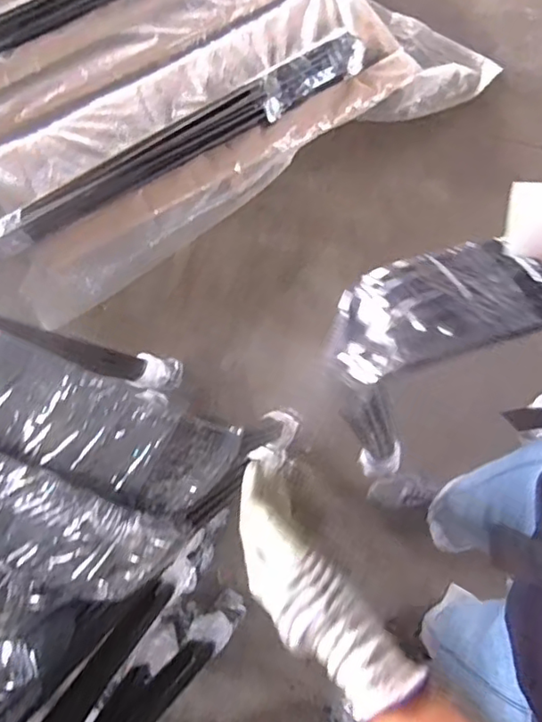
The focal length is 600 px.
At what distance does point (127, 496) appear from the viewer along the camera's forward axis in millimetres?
531

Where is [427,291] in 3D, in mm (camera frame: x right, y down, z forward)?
(102, -46, 391)

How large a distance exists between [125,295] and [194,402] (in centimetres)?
32.6

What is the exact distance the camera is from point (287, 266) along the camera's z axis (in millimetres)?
1463

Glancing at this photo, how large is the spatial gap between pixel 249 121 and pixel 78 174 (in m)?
0.42

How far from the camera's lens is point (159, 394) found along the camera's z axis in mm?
1331

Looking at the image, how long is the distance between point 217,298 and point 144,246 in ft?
0.75

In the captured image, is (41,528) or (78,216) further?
(78,216)

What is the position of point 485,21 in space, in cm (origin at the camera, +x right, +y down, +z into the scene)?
(57.9, -91.8, 160.5)

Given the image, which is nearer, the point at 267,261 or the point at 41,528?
the point at 41,528

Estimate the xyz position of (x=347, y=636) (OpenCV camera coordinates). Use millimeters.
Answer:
(47, 170, 370)

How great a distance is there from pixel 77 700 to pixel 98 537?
41.0 cm

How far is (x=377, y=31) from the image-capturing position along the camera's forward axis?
1477mm

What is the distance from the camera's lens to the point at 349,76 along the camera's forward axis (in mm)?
1453

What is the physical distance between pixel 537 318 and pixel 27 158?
1350mm

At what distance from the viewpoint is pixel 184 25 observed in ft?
4.96

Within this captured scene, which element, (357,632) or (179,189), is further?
(179,189)

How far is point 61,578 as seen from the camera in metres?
0.50

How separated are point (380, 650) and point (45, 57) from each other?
1.61 metres

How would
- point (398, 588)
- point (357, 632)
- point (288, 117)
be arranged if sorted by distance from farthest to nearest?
point (288, 117), point (398, 588), point (357, 632)

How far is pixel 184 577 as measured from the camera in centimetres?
109.5

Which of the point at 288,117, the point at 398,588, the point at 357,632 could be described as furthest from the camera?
the point at 288,117

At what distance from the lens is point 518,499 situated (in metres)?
0.62
